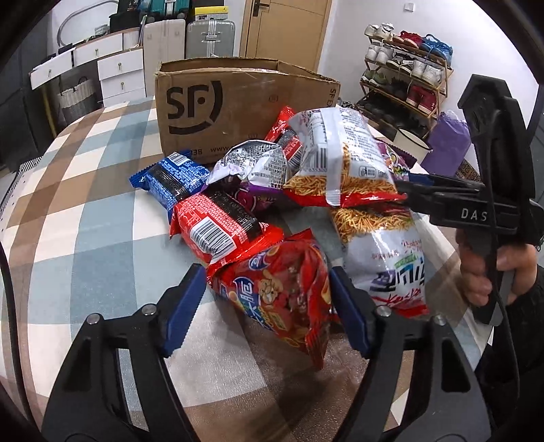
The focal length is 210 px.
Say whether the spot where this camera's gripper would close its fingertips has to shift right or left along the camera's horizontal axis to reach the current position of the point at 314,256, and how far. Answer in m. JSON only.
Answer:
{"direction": "right", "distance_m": 0.021}

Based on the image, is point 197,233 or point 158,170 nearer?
point 197,233

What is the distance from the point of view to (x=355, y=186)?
0.123 m

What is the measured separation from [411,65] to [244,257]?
1850 millimetres

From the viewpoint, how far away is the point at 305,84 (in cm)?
21.4

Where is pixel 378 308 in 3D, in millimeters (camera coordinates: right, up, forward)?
(45, -39, 70)

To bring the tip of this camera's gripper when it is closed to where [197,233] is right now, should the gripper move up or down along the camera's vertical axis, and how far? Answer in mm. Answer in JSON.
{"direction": "up", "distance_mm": 22}

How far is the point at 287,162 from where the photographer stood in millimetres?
163

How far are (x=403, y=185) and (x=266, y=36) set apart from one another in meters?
2.668

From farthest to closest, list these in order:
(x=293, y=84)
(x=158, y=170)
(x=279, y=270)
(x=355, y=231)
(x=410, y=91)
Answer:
(x=410, y=91) → (x=293, y=84) → (x=158, y=170) → (x=355, y=231) → (x=279, y=270)

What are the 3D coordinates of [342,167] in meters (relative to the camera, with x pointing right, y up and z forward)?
(0.047, 0.029, 0.121)

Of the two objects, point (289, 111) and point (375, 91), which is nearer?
point (289, 111)

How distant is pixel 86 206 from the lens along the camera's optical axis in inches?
7.25

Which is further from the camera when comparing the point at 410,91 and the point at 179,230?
the point at 410,91

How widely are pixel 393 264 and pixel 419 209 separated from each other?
0.047 meters

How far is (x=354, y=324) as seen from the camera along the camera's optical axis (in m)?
0.070

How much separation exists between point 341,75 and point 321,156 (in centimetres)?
281.1

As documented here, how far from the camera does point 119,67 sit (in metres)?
1.058

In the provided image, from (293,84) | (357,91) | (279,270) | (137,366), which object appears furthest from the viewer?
(357,91)

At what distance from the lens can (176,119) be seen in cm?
19.6

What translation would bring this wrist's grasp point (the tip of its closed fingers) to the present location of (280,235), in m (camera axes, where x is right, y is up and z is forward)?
(0.011, 0.018, 0.034)

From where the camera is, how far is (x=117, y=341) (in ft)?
0.176

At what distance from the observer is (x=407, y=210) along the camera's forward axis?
4.81 inches

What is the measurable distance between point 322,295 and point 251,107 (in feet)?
0.695

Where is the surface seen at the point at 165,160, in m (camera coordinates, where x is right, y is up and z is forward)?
(-0.101, 0.054, 0.188)

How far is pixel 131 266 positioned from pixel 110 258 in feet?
0.090

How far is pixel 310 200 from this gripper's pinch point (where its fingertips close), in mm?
53
